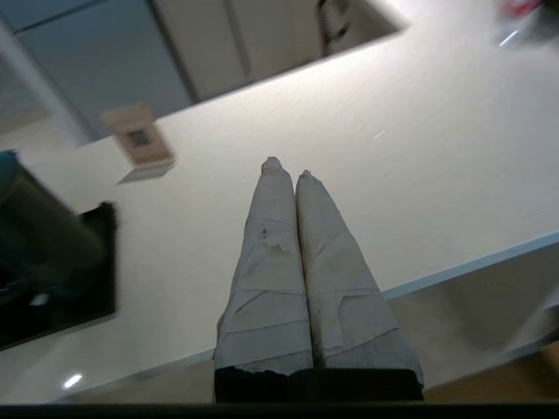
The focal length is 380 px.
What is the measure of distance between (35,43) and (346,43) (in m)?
1.362

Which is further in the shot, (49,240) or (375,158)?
(375,158)

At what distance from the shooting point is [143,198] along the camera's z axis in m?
0.757

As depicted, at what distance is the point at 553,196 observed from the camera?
58.2 centimetres

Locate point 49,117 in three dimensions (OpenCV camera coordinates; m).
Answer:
(-1.530, -0.615, 2.401)

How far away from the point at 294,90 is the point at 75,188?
21.30 inches

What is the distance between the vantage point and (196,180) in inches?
29.78

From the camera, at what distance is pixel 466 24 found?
855 mm

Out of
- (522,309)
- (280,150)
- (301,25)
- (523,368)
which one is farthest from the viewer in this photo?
(301,25)

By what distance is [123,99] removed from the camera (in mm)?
1910

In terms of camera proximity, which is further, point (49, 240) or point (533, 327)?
point (533, 327)

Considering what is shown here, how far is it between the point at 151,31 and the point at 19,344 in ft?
5.086

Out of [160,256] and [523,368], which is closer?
[160,256]

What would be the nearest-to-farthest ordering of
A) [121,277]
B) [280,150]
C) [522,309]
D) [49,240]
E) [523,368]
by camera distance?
[49,240]
[121,277]
[280,150]
[522,309]
[523,368]

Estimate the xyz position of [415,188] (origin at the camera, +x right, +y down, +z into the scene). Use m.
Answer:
(0.229, -0.035, 0.639)

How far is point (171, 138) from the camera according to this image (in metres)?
0.845

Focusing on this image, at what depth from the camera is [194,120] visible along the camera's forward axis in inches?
34.08

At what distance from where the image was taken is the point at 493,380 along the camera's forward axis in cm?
119.2

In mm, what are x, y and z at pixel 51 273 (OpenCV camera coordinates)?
(-360, 101, 569)

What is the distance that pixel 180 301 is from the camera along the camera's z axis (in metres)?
0.605

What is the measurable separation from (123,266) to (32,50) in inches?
58.97

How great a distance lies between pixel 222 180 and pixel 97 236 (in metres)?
0.262

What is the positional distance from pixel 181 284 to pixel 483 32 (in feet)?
2.696
